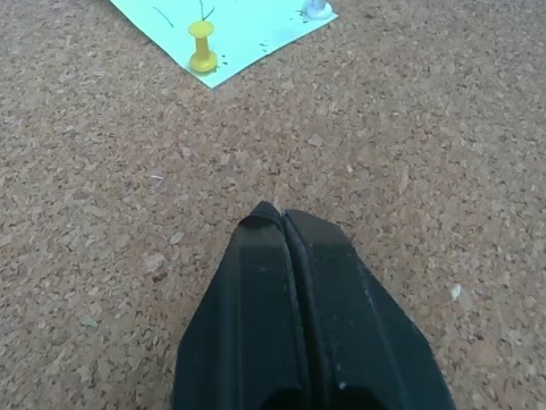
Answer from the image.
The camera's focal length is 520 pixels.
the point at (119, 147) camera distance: 0.122 meters
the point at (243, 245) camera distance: 0.083 meters
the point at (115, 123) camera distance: 0.127 meters
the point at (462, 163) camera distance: 0.120 meters
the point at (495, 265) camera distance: 0.103 meters
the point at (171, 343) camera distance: 0.092 meters
